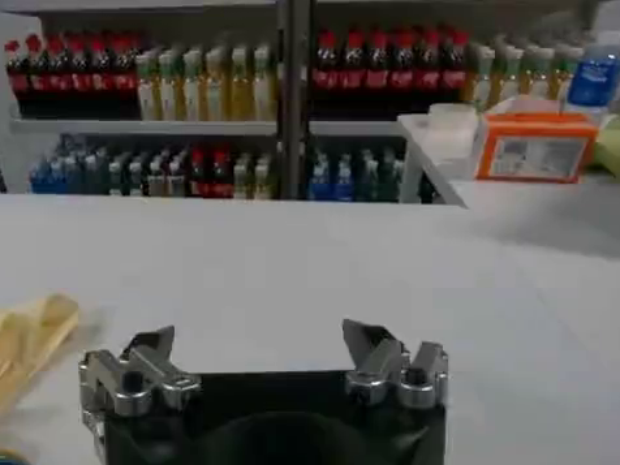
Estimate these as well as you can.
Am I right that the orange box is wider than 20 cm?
no
